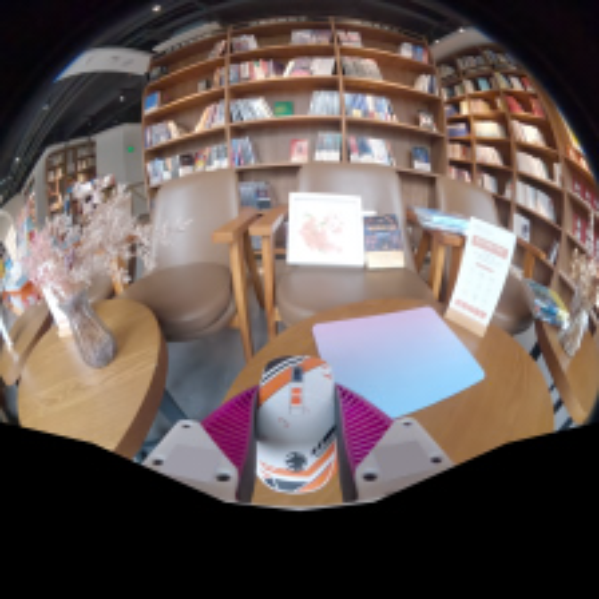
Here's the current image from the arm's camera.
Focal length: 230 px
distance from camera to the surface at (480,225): 0.303 metres
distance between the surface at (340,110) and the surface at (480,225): 1.554 metres
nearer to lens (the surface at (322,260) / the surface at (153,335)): the surface at (153,335)
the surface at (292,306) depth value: 0.635 metres
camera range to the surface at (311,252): 0.839 metres
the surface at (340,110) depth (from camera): 1.256 metres
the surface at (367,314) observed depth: 0.432 metres
